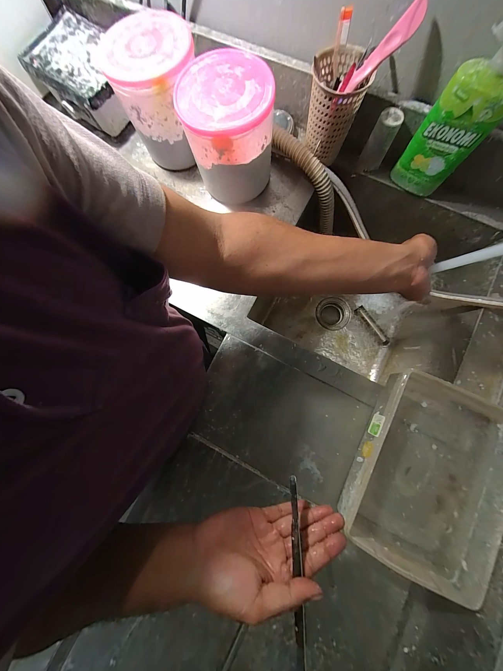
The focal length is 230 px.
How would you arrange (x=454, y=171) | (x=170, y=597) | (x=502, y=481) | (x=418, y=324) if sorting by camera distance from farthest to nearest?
(x=418, y=324) → (x=454, y=171) → (x=502, y=481) → (x=170, y=597)

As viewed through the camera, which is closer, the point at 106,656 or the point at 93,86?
the point at 106,656

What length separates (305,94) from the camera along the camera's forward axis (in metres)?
0.454

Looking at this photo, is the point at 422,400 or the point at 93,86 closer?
the point at 422,400

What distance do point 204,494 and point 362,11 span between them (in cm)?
81.0

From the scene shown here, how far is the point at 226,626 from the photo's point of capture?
0.347 m

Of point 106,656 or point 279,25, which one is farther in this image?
point 279,25

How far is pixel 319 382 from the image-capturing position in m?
0.427

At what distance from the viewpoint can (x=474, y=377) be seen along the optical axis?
413 mm

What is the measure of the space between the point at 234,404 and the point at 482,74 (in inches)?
23.64

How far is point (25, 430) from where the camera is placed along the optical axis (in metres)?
0.126

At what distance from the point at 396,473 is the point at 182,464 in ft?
1.197

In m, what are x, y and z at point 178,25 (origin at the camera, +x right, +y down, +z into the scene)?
(-0.124, -0.527, 0.381)

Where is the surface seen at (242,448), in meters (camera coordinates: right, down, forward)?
(-0.017, 0.206, 0.410)

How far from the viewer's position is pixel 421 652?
1.128 ft

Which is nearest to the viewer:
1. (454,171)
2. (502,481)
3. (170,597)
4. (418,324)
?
(170,597)

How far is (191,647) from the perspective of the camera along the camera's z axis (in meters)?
0.349

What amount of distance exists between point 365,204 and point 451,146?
183mm

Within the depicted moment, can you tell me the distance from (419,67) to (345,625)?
2.949 feet

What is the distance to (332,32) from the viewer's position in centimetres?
37.5

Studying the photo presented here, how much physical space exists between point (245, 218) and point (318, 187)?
1.094 feet

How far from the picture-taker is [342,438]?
0.409 meters

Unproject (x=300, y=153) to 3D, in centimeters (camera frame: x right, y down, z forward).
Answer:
(9.9, -36.9, 45.6)
